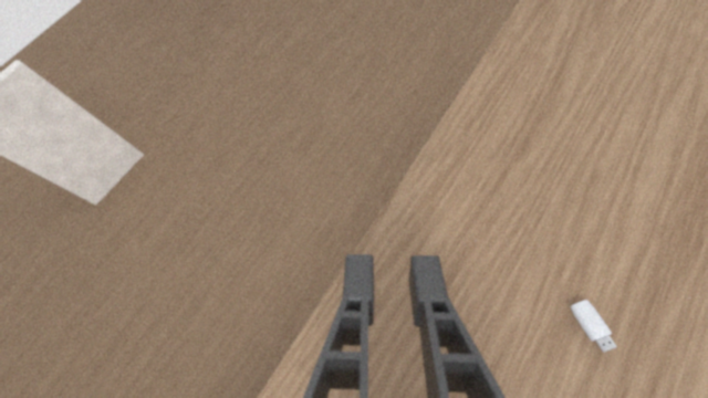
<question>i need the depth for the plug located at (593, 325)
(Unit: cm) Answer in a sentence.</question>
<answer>Looking through the camera, the plug located at (593, 325) is about 20.2 centimetres away.</answer>
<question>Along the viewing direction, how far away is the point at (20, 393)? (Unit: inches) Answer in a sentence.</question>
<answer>In this image, the depth of the point at (20, 393) is roughly 50.9 inches.</answer>
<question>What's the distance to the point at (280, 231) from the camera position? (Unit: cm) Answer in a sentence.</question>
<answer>Seen from the camera, the point at (280, 231) lies at a depth of 131.5 centimetres.</answer>
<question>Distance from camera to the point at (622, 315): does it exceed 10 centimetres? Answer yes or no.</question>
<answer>Yes.</answer>
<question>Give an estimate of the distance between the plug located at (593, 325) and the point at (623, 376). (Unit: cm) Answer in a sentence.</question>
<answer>The vector from the plug located at (593, 325) to the point at (623, 376) has a length of 2.9 centimetres.</answer>
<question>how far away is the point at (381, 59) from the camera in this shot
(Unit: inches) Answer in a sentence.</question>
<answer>The distance from the camera to the point at (381, 59) is 64.7 inches.</answer>
